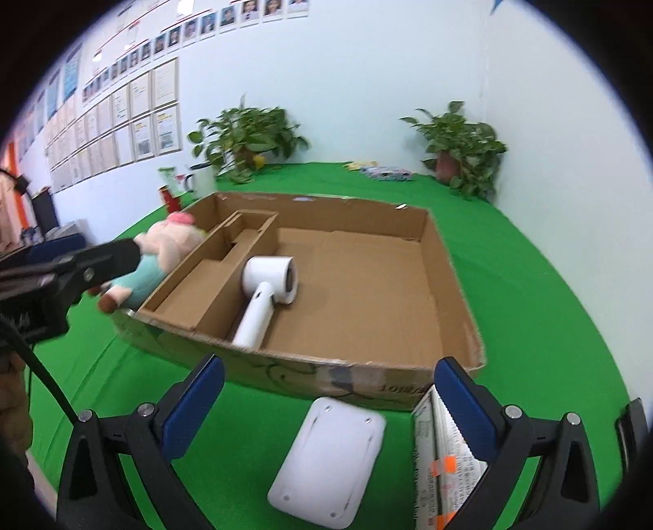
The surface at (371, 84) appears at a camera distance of 85 centimeters.
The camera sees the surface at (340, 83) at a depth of 87 centimeters.
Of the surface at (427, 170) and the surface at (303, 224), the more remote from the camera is the surface at (427, 170).
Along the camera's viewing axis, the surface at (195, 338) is 19 centimeters out.
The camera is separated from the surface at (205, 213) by 46 centimeters.
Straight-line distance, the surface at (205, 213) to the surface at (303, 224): 21 centimeters.
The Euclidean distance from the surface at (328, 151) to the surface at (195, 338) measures 113 centimeters.
